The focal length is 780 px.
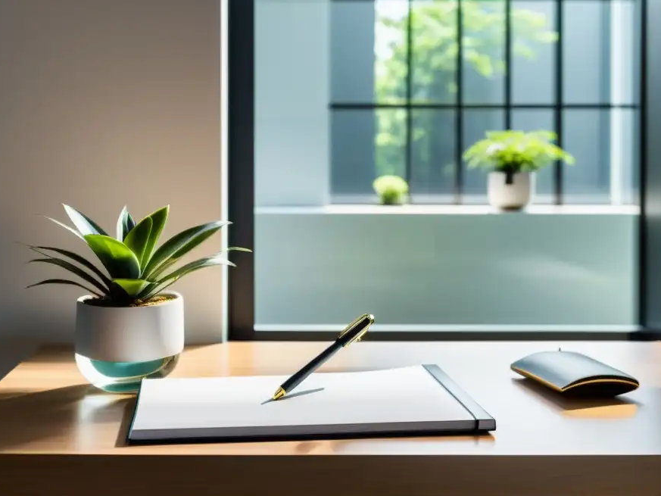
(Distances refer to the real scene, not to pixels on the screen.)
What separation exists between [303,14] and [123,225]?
0.76m

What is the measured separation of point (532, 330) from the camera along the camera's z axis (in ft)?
5.14

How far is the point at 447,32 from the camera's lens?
2117mm

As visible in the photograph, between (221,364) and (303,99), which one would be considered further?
(303,99)

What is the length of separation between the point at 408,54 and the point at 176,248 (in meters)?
1.14

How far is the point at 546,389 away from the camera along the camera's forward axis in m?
1.07

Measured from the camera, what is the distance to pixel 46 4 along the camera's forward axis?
135 cm

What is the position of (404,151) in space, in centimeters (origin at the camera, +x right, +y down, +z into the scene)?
(21, -27, 217)

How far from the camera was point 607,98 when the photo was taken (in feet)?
6.86

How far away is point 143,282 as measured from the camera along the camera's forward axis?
104 centimetres

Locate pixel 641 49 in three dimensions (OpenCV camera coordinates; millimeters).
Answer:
(634, -404, 1605)

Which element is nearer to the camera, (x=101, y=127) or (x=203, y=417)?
(x=203, y=417)

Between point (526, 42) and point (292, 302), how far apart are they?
1.21 meters

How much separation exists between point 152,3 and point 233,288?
1.77ft

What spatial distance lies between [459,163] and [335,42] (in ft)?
2.16

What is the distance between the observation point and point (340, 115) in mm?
1979

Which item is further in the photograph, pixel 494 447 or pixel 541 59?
pixel 541 59

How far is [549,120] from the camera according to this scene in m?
2.27

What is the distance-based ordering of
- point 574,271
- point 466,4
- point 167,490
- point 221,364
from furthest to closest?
point 466,4 → point 574,271 → point 221,364 → point 167,490

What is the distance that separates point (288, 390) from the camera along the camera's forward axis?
97 cm

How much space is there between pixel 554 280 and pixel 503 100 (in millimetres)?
804

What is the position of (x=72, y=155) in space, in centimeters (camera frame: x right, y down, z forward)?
(-46, -16, 137)

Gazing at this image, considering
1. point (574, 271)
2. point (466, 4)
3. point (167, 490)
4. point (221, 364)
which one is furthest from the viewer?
point (466, 4)
